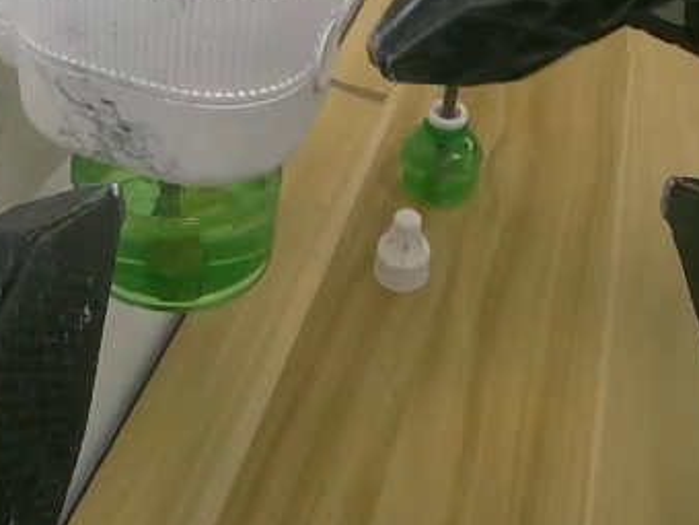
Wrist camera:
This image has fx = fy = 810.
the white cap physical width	25mm
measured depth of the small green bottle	420mm
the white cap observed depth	381mm
